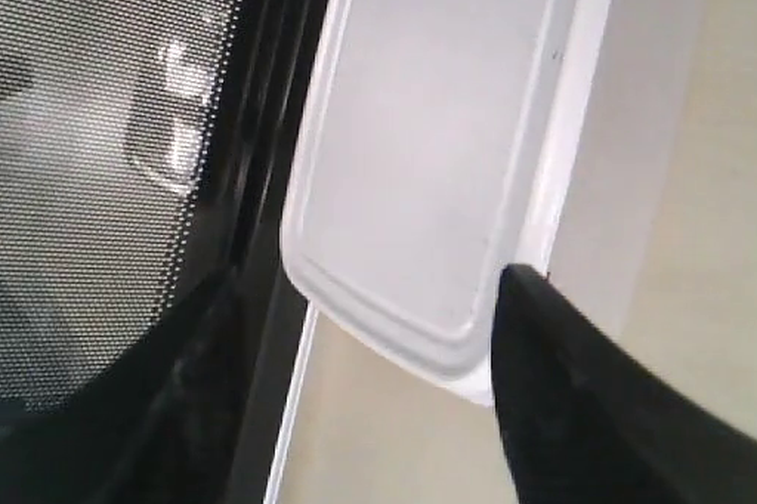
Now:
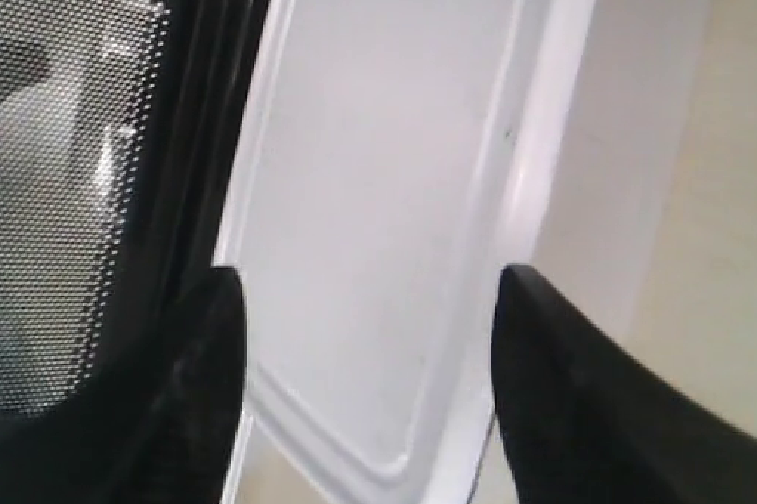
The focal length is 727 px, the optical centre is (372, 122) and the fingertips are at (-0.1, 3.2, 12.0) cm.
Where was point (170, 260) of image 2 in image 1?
[236, 222]
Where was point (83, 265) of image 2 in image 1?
[150, 236]
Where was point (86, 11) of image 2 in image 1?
out of view
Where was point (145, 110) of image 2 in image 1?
[220, 82]
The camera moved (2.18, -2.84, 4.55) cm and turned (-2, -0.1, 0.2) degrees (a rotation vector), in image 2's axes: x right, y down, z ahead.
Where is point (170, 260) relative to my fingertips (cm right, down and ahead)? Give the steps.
In image 1: (236, 222)
Lens distortion: small
Without the rotation = (236, 222) rotated by (2, 0.1, -0.2) degrees = (238, 197)
Disparity in x = 238 - 170 = 68 px
Pixels from centre = 238 - 372 = -134 px
Depth = (focal length * move right - pixels from centre * move ahead) / disparity = (727 * 2.18 - (-134) * 4.55) / 68 = (1584.86 - (-609.7)) / 68 = 2194.56 / 68 = 32.3 cm
Right of the camera = (x - centre x) * depth / focal length = (170 - 372) * 32.3 / 727 = -9.0 cm
Down from the camera = (y - centre y) * depth / focal length = (260 - 122) * 32.3 / 727 = 6.1 cm
Offset = (right, down, depth) - fingertips = (-9.0, 6.1, 32.3) - (-0.1, 3.2, 12.0) = (-8.9, 2.9, 20.3) cm
Would closing now pinch that exact spot? no
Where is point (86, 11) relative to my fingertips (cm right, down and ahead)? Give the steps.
In image 1: out of view, so can't triangulate
Estimated depth: about 28.3 cm
Right of the camera = (x - centre x) * depth / focal length = (86 - 372) * 28.3 / 727 = -11.1 cm
Down from the camera = (y - centre y) * depth / focal length = (11 - 122) * 28.3 / 727 = -4.3 cm
Offset = (right, down, depth) - fingertips = (-11.1, -4.3, 28.3) - (-0.1, 3.2, 12.0) = (-11.0, -7.5, 16.3) cm
Would closing now pinch that exact spot? no
